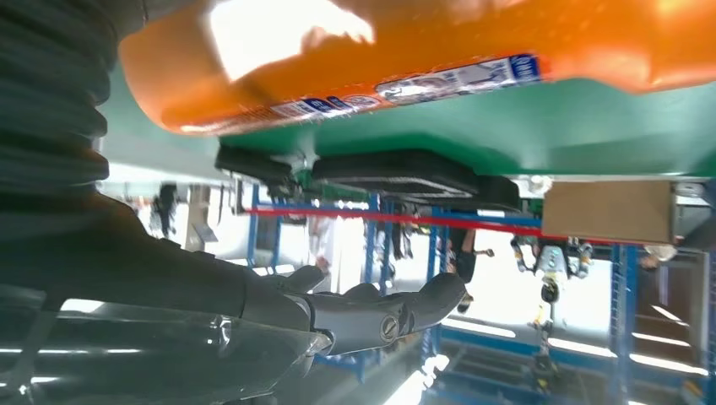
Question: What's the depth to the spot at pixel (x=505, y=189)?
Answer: It's 82.5 cm away.

